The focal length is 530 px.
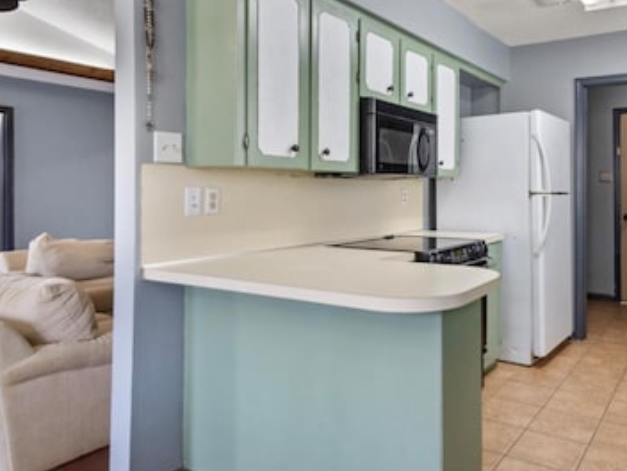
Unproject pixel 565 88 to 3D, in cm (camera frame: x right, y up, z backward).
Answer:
(200, 117, -390)

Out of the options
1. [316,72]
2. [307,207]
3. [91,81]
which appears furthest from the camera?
[91,81]

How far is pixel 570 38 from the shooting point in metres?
3.81

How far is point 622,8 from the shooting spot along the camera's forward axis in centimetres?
310

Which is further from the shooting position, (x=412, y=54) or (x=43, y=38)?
(x=43, y=38)

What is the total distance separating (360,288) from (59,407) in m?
1.60

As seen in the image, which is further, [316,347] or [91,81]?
[91,81]

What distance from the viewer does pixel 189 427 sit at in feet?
7.47

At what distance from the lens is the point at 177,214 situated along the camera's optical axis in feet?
7.23

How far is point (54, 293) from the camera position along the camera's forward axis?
8.32 feet

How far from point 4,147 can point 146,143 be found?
15.0ft

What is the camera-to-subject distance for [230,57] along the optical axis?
204 centimetres

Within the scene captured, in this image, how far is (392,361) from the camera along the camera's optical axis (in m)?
1.66

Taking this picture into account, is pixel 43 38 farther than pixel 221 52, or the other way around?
pixel 43 38

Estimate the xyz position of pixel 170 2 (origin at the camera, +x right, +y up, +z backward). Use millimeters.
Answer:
(-546, 906, -2109)

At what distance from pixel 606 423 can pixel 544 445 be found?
0.44 meters

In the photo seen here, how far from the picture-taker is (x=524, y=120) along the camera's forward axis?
329 centimetres

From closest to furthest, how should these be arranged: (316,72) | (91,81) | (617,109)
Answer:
(316,72) < (617,109) < (91,81)

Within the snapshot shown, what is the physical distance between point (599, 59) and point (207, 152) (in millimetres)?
3194

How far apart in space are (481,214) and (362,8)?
5.40 ft

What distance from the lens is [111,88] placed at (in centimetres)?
649

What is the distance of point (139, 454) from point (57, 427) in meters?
0.58

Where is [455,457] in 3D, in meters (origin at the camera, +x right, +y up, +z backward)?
(0.43, -0.67, -1.64)
